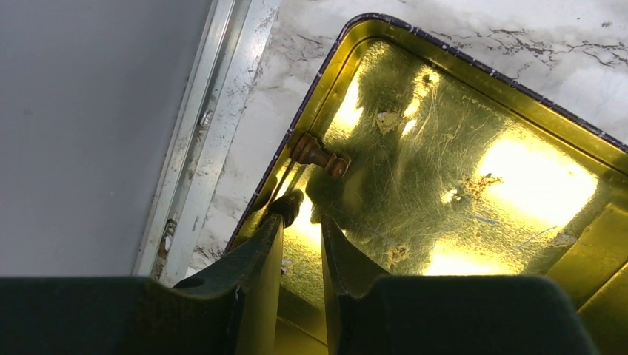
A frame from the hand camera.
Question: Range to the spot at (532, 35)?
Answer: Around 5.7 in.

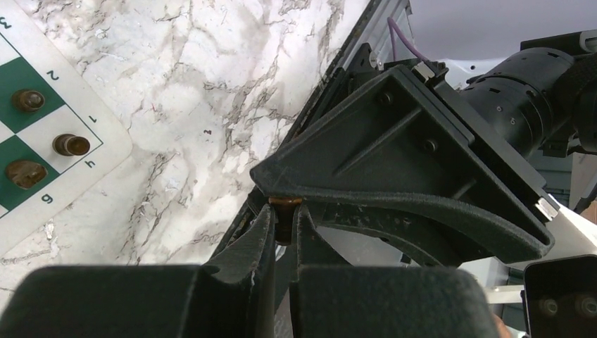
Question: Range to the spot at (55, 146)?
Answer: Around 8.6 in.

